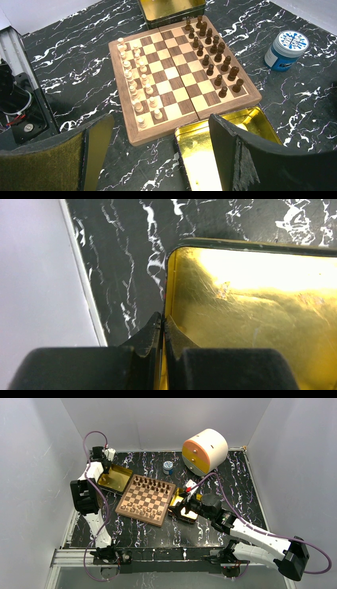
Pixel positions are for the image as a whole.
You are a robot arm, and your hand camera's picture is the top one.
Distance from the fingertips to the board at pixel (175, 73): 26 cm.
